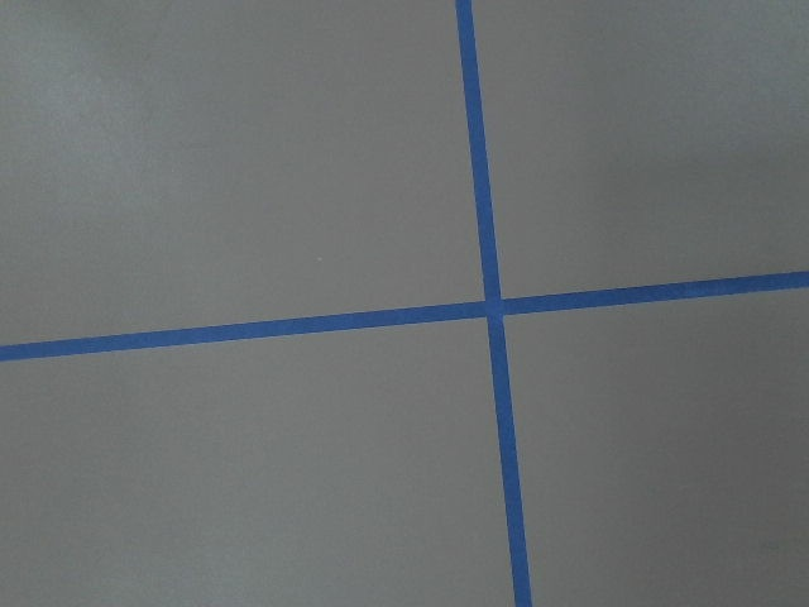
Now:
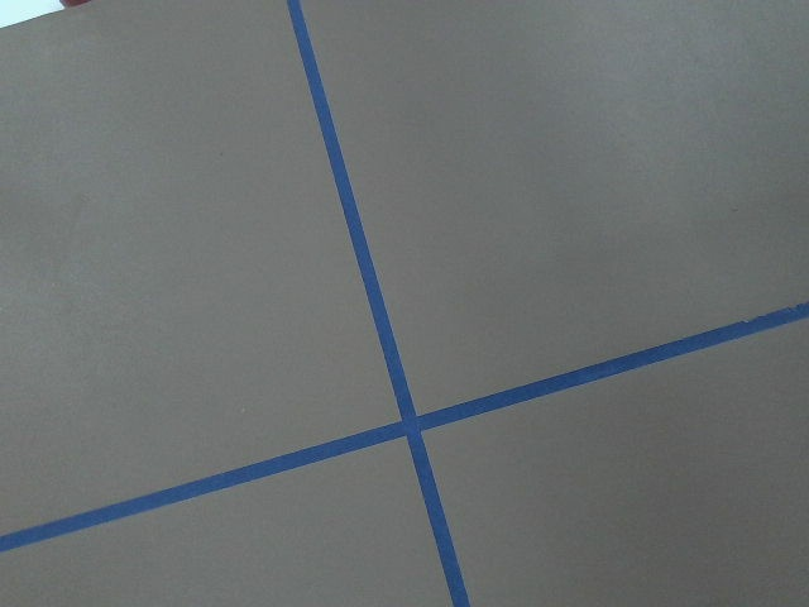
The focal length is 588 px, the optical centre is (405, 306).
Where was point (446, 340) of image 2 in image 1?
[549, 225]
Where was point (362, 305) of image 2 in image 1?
[463, 169]
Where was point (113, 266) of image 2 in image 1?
[198, 77]
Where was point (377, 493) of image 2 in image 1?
[446, 369]
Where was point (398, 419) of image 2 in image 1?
[482, 298]
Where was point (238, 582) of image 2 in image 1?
[292, 428]
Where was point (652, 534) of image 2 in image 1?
[723, 463]
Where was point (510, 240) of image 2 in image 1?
[642, 126]
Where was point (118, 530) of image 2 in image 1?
[177, 356]
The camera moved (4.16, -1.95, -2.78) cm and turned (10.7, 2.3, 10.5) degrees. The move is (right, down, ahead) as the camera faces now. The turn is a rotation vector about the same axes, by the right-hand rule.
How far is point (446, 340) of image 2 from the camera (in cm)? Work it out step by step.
Match in image 1: (549, 225)
Lens distortion: small
Without the rotation = (549, 225) rotated by (-10.7, -2.3, -10.5) degrees = (516, 313)
Shift in x = 516 - 446 = 70 px
Pixels from centre = 516 - 405 = 111 px
Depth = (focal length × move right - pixels from centre × move ahead) / shift = (588 × 4.16 - 111 × (-2.78)) / 70 = (2446.08 - (-308.58)) / 70 = 2754.66 / 70 = 39.4 cm
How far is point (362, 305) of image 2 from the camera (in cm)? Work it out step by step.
Match in image 1: (463, 169)
Lens distortion: small
Without the rotation = (463, 169) rotated by (-10.7, -2.3, -10.5) degrees = (423, 275)
Shift in x = 423 - 362 = 61 px
Pixels from centre = 423 - 405 = 18 px
Depth = (focal length × move right - pixels from centre × move ahead) / shift = (588 × 4.16 - 18 × (-2.78)) / 61 = (2446.08 - (-50.04)) / 61 = 2496.12 / 61 = 40.9 cm
